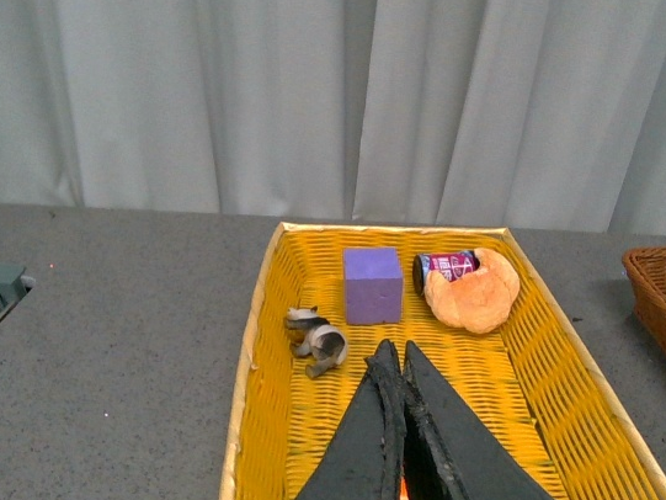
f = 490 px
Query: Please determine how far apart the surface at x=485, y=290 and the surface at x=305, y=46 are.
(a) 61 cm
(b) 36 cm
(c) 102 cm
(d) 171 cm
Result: b
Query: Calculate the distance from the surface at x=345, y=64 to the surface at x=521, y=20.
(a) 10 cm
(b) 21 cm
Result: b
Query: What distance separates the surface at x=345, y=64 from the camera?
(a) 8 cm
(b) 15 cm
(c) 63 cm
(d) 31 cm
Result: c
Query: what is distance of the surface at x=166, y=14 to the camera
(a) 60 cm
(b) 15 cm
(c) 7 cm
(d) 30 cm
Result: a
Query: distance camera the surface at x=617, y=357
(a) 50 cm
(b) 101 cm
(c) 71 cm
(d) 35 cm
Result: a
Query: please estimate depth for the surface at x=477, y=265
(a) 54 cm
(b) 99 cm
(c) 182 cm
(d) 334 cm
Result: a
